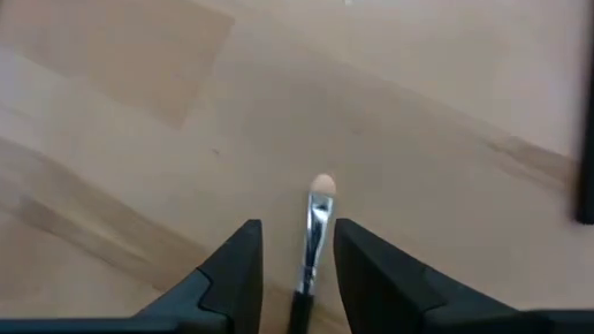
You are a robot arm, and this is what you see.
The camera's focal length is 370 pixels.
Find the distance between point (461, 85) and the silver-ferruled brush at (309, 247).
7 centimeters.

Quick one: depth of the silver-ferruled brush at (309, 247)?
12 centimeters.

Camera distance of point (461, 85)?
13 centimeters.

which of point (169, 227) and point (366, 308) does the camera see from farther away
Point (169, 227).

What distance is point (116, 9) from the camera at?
14 centimeters.

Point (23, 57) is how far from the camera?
13 centimeters.

